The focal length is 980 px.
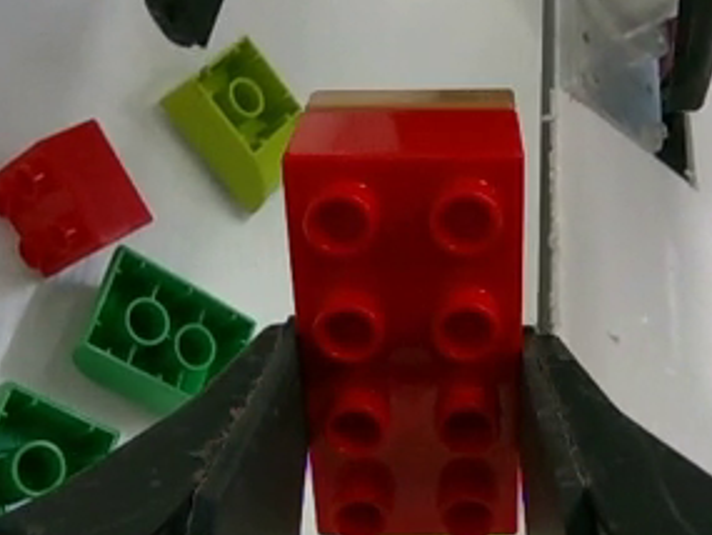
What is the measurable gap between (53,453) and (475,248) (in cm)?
15.7

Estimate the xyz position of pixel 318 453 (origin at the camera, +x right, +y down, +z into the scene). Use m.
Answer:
(-0.005, 0.027, 0.146)

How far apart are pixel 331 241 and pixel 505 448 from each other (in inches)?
1.63

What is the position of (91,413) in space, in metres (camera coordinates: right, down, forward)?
(-0.072, 0.040, 0.278)

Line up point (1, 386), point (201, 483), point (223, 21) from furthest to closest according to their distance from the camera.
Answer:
1. point (223, 21)
2. point (1, 386)
3. point (201, 483)

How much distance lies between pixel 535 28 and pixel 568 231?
11.3cm

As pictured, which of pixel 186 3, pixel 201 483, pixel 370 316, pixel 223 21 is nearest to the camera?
pixel 201 483

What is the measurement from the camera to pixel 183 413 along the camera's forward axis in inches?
4.41

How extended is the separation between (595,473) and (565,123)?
1.334 feet

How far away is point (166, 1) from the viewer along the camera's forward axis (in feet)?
0.527

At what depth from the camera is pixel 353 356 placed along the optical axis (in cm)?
13.4

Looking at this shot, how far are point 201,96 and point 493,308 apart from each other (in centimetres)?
19.7

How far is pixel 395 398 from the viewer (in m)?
0.141

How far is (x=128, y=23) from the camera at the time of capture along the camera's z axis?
12.69 inches

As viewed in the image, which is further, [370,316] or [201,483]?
[370,316]

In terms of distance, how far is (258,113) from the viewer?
12.64 inches

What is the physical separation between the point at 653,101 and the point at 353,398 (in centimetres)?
45.5

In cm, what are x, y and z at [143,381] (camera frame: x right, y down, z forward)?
(-5.6, 3.0, 26.9)

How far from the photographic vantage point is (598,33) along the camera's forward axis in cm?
52.1

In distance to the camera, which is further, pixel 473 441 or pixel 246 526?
pixel 473 441

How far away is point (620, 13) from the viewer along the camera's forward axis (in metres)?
0.515

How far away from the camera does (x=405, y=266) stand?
0.132 metres

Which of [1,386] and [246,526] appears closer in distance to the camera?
[246,526]
